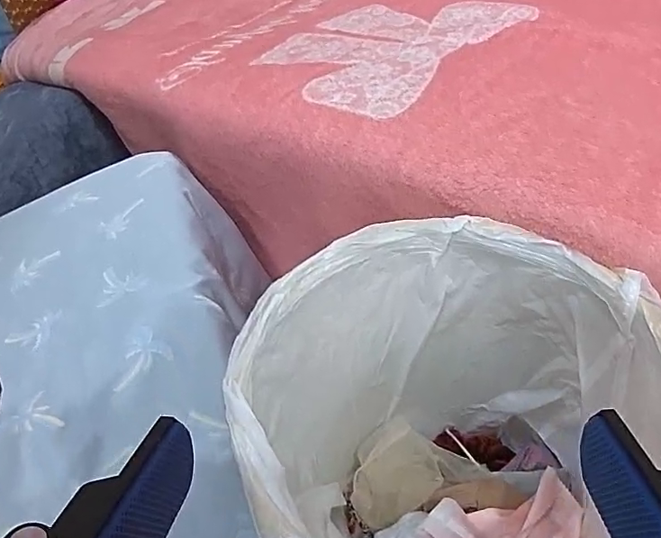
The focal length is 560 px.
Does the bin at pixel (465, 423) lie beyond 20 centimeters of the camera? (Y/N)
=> Y
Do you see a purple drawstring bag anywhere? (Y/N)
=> N
